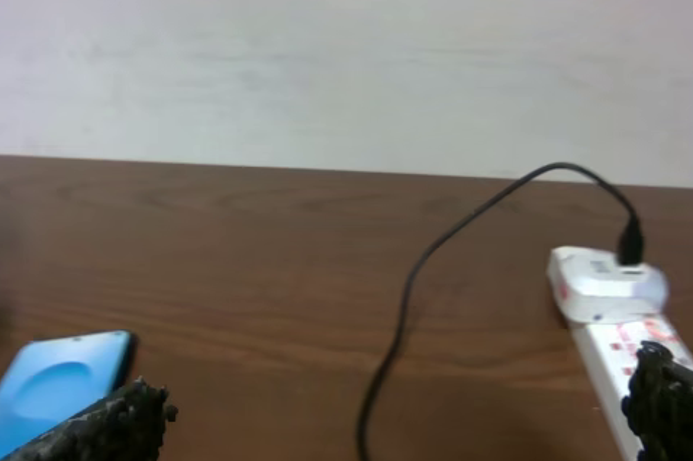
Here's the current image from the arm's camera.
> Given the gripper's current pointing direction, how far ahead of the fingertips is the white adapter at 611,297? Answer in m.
0.199 metres
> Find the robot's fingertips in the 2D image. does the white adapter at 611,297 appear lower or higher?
higher
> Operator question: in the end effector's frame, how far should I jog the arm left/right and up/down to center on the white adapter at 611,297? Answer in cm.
15.6 centimetres right and 9.5 centimetres down
